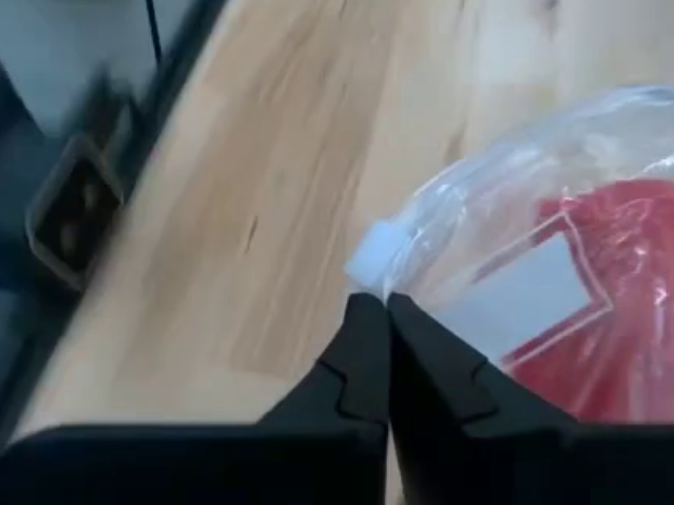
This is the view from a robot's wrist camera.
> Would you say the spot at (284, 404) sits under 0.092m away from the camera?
Yes.
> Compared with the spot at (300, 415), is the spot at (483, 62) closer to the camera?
No.
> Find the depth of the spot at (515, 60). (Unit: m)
0.275m.
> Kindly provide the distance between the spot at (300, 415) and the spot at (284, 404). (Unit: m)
0.004m.
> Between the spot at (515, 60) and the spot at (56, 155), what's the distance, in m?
0.229m.
